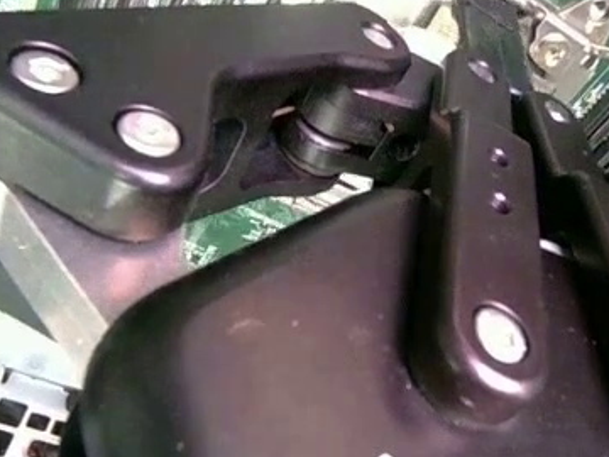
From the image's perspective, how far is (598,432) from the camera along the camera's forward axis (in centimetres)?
6.4

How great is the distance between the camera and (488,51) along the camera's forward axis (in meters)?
0.118

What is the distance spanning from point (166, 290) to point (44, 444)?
0.833 ft

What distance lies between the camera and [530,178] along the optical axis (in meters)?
0.086

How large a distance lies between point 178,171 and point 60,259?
0.048ft

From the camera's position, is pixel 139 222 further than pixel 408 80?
No

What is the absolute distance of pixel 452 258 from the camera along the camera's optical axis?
0.067 metres

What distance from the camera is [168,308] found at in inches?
2.35

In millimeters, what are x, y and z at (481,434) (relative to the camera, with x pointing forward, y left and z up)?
(59, -16, -19)

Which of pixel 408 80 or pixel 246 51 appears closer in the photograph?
pixel 246 51

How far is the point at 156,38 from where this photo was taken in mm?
84

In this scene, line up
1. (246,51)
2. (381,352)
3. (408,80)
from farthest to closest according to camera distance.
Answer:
(408,80) → (246,51) → (381,352)

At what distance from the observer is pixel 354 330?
6.3 cm

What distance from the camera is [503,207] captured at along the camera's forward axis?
0.079m

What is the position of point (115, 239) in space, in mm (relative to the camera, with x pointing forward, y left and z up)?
(74, 20, -1)

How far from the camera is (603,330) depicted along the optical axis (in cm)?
7.4

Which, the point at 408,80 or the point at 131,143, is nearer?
the point at 131,143

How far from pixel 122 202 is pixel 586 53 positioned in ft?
0.407

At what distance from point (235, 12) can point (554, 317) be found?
0.059 m

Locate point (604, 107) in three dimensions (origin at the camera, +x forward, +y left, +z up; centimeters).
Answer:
(16.3, -7.6, 3.1)

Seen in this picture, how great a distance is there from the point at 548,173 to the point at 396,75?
0.028 meters

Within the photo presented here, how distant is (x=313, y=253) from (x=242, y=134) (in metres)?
0.033

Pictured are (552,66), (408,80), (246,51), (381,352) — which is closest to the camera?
(381,352)
